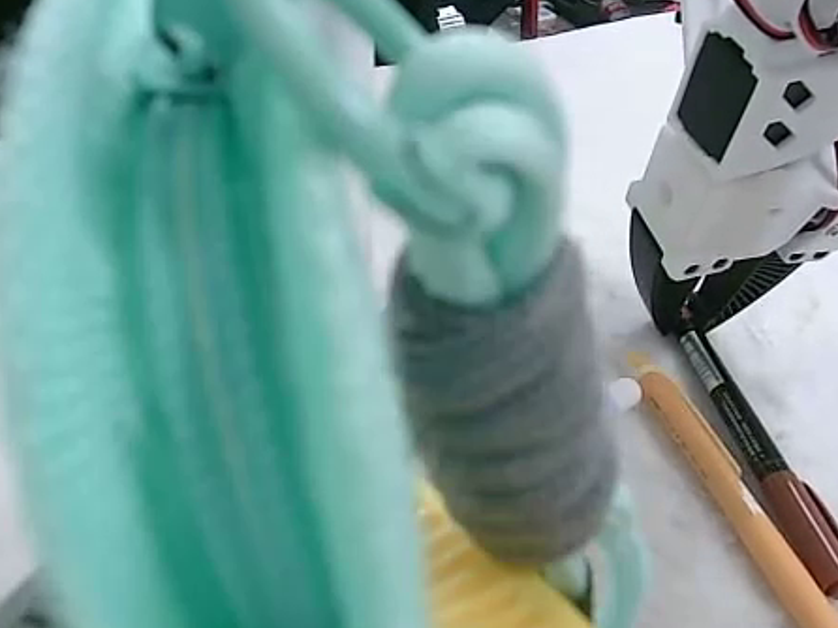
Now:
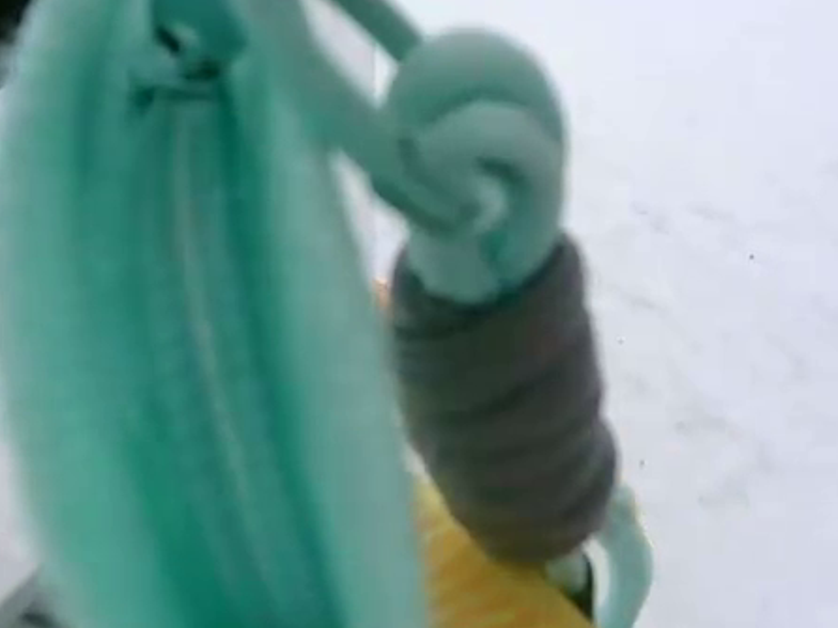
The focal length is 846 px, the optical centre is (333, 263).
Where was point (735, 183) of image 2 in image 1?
out of view
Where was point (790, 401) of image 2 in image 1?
out of view
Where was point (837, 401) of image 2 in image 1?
out of view
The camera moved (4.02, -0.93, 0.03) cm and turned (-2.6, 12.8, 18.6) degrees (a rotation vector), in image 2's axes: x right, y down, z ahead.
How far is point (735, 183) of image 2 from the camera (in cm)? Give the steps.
Match in image 1: out of view, so can't triangulate
Estimated depth ~ 35.8 cm
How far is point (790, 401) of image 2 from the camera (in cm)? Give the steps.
Match in image 1: out of view, so can't triangulate
Estimated depth ~ 27.9 cm
